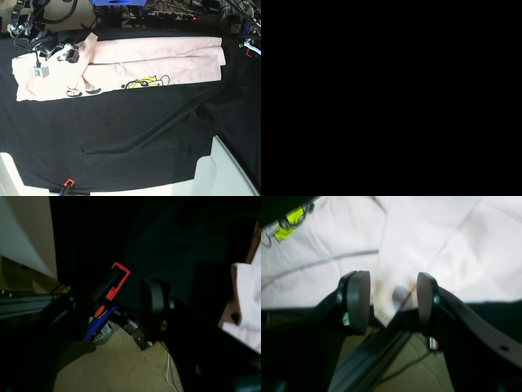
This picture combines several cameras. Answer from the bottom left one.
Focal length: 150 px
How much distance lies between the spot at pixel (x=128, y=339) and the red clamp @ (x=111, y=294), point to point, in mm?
Just about 840 millimeters.
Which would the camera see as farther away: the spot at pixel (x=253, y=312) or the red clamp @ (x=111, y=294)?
The red clamp @ (x=111, y=294) sits farther back.
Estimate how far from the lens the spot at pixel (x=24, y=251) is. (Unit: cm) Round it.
It's 28 centimeters away.
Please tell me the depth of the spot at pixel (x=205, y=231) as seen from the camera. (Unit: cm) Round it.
It's about 19 centimeters away.
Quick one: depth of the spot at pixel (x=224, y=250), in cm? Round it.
Roughly 19 centimeters.
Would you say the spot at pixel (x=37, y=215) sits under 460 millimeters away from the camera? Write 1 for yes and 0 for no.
1
